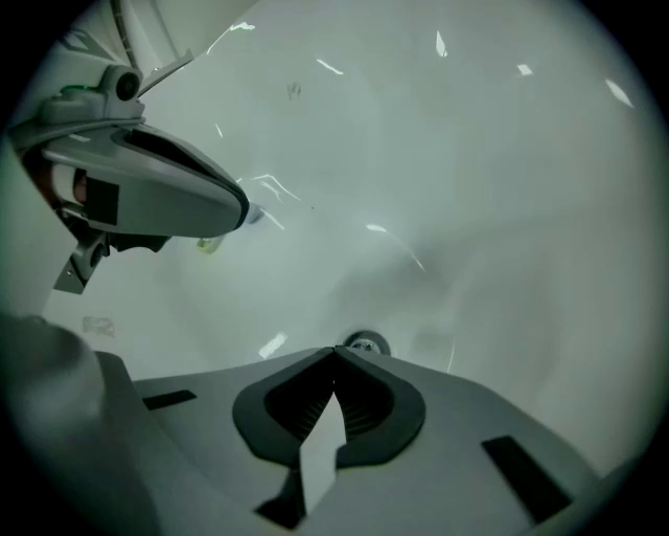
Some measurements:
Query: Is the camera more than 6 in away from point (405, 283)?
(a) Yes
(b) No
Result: a
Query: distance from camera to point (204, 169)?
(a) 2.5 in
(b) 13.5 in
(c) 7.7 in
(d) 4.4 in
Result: a
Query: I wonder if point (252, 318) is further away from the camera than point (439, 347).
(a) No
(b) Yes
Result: b
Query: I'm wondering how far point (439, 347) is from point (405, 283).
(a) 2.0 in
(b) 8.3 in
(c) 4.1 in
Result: c
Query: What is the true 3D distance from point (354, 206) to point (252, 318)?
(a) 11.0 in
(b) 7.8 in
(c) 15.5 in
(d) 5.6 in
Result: a
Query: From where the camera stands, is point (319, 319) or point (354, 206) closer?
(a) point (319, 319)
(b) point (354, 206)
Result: a
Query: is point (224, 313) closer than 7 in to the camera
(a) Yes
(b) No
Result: b
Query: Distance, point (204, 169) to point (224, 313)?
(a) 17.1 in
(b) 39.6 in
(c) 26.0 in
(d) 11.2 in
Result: d
